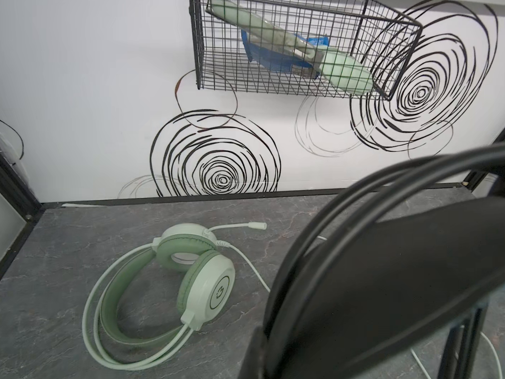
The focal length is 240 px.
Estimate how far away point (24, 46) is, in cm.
38.6
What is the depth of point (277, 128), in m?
0.55
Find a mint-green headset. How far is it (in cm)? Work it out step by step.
Pixel: (184, 251)
Opposite edges: (147, 244), (202, 324)
Apparent size = sqrt((202 - 147)^2 + (324 - 244)^2) = 97 px
Physical size: about 16.8 cm
Distance = focal length * physical size / apparent size = 240 * 16.8 / 97 = 41.6 cm
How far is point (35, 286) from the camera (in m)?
0.41
